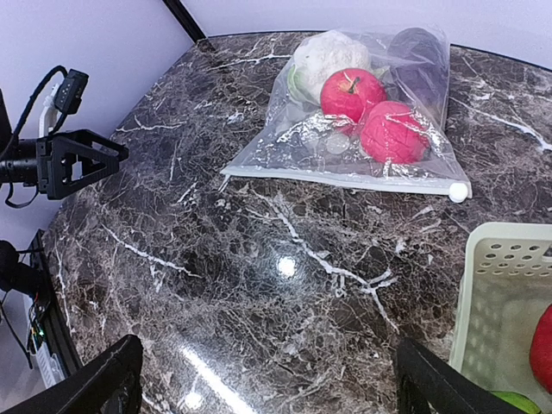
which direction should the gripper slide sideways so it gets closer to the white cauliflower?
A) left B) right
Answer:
B
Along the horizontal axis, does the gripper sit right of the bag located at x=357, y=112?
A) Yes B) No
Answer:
B
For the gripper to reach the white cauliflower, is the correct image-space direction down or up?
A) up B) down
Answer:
A
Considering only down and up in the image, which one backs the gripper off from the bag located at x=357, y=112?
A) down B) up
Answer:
A
